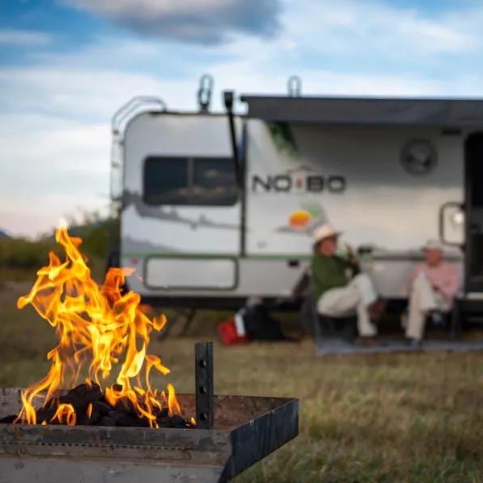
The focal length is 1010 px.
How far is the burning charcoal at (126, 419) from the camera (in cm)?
278.7
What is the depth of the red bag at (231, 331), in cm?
991.4
